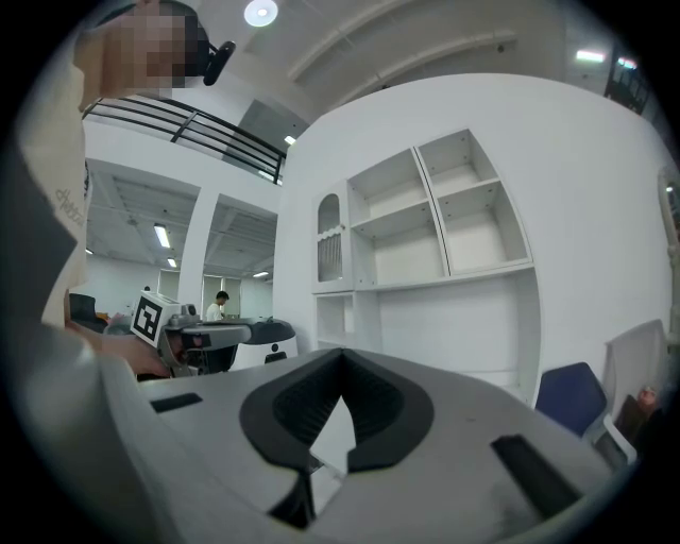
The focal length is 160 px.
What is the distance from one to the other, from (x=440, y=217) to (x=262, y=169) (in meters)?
2.592

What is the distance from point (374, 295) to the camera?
2.867 ft

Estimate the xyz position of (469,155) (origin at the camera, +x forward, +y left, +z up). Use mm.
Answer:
(592, -659, 586)

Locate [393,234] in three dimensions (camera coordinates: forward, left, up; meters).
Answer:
(0.897, -0.301, 0.200)

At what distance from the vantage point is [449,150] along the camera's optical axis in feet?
1.933

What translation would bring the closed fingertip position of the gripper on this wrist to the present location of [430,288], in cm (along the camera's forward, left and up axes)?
(63.9, -45.7, -4.9)

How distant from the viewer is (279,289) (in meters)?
1.669

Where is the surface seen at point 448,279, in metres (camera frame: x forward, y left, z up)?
(0.493, -0.371, -0.040)

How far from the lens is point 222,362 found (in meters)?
0.212

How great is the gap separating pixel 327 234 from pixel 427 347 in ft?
2.668

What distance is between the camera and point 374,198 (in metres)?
1.023

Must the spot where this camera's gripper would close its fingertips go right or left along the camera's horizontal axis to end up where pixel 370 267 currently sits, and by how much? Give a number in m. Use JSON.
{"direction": "right", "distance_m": 0.168}

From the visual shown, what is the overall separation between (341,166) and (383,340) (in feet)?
4.680

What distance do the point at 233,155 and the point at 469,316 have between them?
3069 millimetres

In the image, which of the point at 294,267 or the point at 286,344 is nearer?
the point at 286,344

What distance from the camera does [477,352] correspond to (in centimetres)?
54.9

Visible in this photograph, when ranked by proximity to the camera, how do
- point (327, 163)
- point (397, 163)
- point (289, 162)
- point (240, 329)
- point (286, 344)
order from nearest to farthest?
1. point (240, 329)
2. point (397, 163)
3. point (286, 344)
4. point (327, 163)
5. point (289, 162)

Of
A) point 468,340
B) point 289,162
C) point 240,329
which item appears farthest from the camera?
point 289,162

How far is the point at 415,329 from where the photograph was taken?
761 millimetres

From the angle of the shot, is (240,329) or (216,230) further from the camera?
(216,230)

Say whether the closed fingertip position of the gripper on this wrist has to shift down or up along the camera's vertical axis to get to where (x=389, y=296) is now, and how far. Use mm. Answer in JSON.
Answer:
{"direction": "down", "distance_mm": 111}

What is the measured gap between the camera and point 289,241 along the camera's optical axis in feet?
5.483

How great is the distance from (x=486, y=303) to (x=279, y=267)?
1786mm

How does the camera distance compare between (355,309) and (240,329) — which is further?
(355,309)

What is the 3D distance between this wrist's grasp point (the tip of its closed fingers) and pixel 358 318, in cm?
65.3

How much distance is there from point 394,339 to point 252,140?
320.4 cm

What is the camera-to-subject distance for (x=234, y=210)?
1943mm
